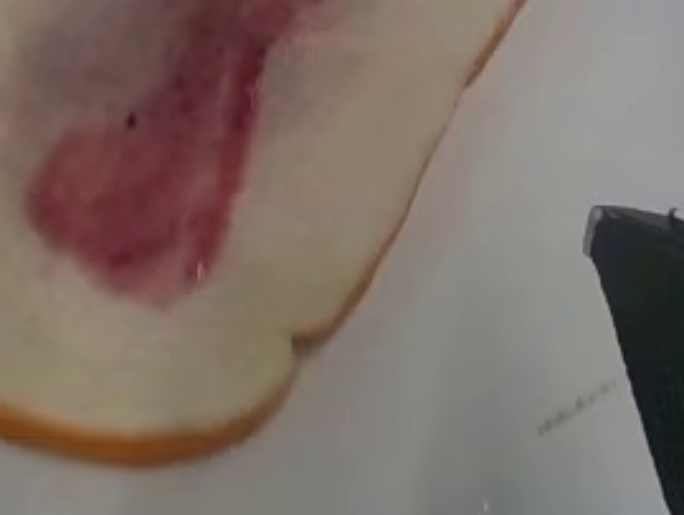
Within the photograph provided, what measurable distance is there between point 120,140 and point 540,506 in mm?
87

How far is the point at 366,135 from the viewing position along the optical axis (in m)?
0.178

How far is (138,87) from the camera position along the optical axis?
0.581 ft

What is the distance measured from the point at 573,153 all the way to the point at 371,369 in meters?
0.057

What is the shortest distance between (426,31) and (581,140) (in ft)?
0.111

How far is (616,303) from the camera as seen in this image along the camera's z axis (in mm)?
102

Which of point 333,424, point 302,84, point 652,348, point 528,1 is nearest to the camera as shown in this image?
point 652,348

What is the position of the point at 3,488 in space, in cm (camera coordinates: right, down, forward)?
(-5.1, 3.5, 14.9)

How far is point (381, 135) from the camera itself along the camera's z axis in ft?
0.584

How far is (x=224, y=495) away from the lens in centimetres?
15.2

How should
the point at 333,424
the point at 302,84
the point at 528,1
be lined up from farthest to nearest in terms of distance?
the point at 528,1, the point at 302,84, the point at 333,424

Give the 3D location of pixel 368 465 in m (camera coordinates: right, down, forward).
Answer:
(0.003, 0.031, 0.156)

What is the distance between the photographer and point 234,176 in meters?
0.169

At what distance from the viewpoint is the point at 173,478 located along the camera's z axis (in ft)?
0.498

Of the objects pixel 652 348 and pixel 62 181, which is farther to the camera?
pixel 62 181

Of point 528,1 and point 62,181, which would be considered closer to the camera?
point 62,181

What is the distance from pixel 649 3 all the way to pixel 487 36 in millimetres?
38

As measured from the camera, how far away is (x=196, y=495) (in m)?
0.151

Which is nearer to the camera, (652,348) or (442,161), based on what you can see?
(652,348)

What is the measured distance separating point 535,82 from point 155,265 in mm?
83

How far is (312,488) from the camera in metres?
0.154

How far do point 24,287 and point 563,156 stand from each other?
9.7 centimetres

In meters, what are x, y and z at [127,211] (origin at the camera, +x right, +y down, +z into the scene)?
(-0.035, -0.007, 0.163)
